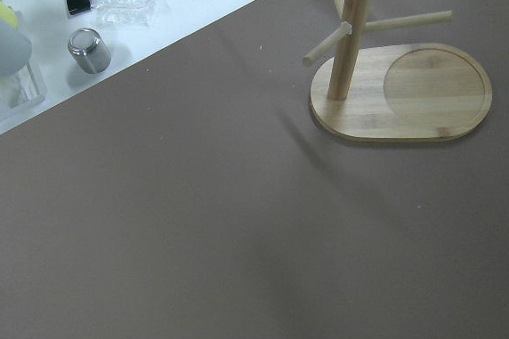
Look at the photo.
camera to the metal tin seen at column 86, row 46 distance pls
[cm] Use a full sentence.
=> Looking through the camera, the metal tin seen at column 86, row 46 is about 67.0 centimeters away.
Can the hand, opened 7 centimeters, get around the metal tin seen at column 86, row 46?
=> Yes.
